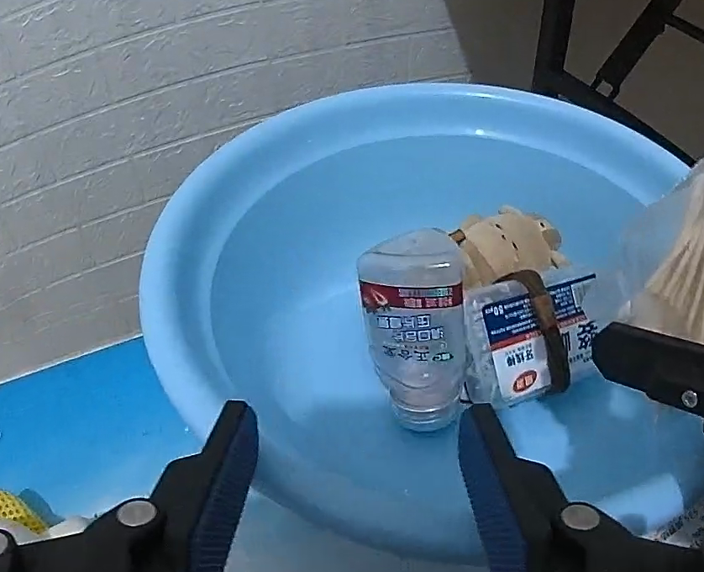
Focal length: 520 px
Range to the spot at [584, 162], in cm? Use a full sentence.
The spot at [584, 162] has a depth from the camera of 25.8cm.
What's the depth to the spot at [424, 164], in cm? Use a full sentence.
The camera sees the spot at [424, 164] at a depth of 28.7cm.
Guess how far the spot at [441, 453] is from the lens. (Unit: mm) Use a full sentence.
In this image, the depth of the spot at [441, 453] is roughly 214mm.
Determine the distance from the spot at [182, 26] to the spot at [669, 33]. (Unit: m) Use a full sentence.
The 3D distance between the spot at [182, 26] and the spot at [669, 33] comes to 0.583m.
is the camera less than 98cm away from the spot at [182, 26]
Yes.
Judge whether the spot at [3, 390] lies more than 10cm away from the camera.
Yes.
